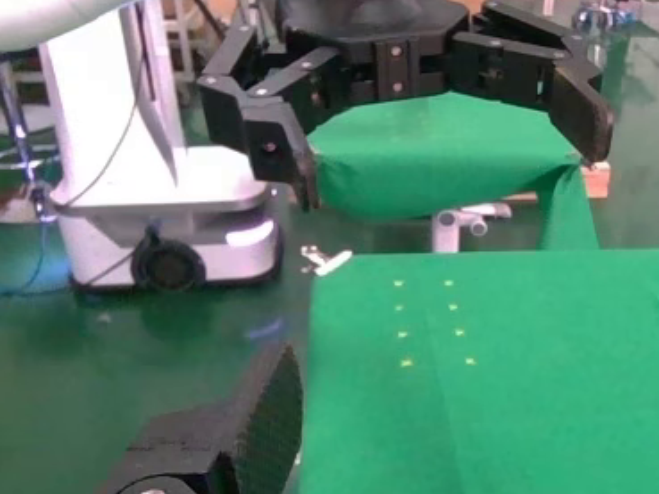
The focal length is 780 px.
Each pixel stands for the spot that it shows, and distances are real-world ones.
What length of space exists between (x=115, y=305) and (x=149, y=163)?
362 mm

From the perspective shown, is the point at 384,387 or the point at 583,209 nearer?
the point at 384,387

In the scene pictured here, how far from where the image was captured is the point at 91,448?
1.611 metres

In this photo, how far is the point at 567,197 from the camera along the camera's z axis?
4.860ft

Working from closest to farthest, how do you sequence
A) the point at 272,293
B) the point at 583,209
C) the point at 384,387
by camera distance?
the point at 384,387
the point at 583,209
the point at 272,293

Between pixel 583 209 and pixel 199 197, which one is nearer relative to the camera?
pixel 583 209

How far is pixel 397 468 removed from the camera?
0.751 metres

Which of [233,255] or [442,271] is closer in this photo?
[442,271]

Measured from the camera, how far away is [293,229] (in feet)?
7.586

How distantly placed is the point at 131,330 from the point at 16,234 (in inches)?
27.29

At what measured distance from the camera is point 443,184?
1.478 m

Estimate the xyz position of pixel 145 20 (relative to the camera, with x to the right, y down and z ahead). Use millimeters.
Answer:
(-412, -525, 2005)

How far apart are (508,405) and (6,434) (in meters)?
1.199

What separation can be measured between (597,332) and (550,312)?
0.071 m

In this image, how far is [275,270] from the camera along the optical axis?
2.152 metres

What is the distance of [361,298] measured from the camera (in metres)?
1.035

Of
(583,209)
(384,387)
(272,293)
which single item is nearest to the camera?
(384,387)

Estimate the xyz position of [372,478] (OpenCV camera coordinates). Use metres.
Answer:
(0.041, 0.224, 0.746)

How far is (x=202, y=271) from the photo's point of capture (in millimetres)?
2099

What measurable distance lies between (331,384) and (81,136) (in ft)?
4.294

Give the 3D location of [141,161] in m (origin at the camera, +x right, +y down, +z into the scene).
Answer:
(-0.433, -0.200, 2.030)

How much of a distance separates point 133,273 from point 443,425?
1412 mm

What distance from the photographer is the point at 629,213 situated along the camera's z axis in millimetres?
2368
